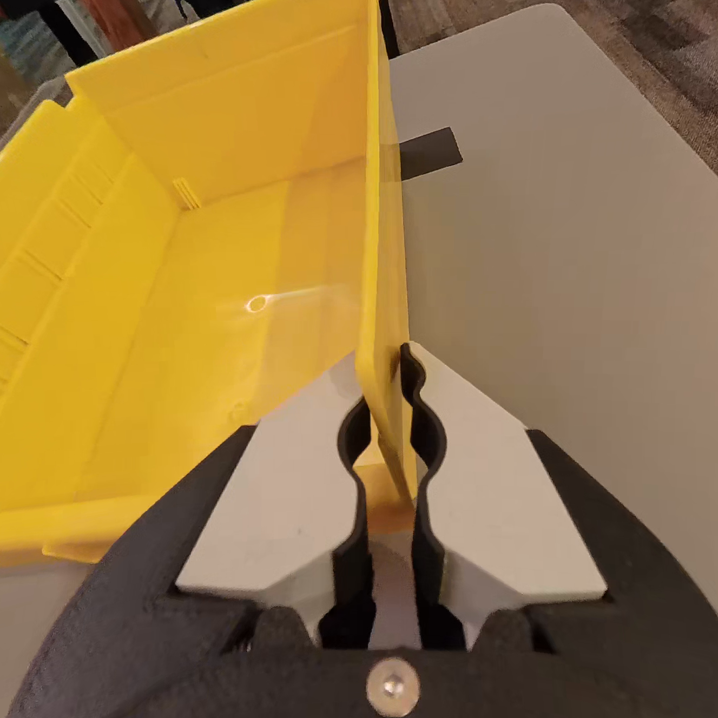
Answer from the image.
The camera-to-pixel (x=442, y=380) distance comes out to 11.1 cm.
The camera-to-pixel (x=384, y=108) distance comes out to 20.5 cm.
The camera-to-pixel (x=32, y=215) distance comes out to 25.6 cm.
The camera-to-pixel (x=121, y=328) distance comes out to 28.8 cm.
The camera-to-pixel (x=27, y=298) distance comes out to 24.0 cm.
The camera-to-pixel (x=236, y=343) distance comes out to 26.2 cm.
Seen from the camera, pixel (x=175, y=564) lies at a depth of 6.7 cm.
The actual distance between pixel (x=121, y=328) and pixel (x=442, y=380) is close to 24.6 cm.
